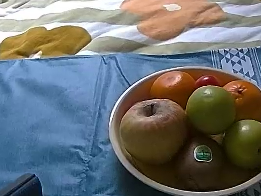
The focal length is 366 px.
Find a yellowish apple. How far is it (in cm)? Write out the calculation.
Location: (153, 130)
Endpoints: (120, 139), (190, 125)
Size in pixels = sqrt((190 - 120)^2 + (139 - 125)^2) = 71 px
Physical size: about 7.5 cm
Depth = focal length * physical size / size in pixels = 366 * 7.5 / 71 = 38.7 cm
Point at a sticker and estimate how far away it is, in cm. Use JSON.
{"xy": [203, 153], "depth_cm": 36.5}
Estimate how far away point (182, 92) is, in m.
0.432
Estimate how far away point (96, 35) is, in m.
0.949
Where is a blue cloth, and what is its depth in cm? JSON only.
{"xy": [50, 123], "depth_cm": 46.3}
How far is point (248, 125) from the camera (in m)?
0.377
